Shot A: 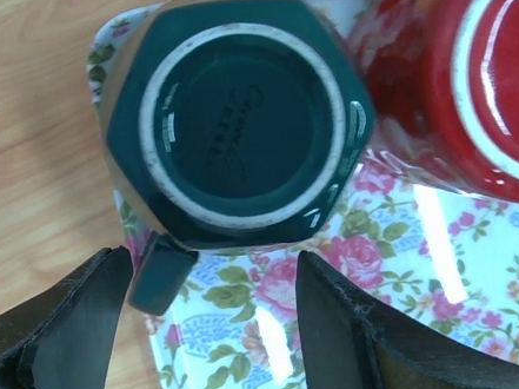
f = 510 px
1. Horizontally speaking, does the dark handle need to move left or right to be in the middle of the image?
right
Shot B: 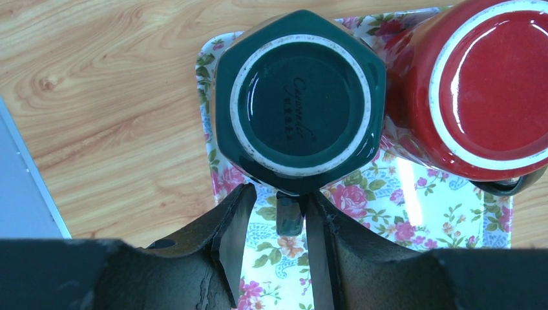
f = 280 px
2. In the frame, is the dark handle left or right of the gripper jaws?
right
